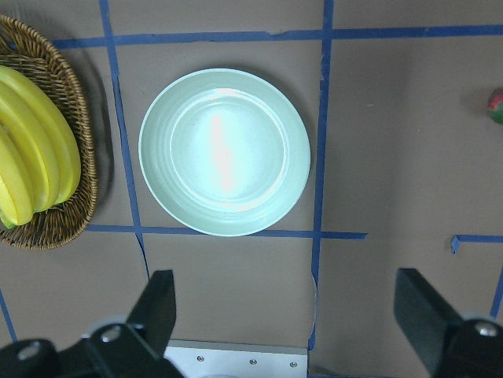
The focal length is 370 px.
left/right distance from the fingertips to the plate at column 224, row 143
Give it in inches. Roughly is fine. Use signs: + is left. 2
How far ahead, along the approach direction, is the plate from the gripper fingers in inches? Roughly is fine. 11
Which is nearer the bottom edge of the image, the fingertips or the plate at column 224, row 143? the fingertips
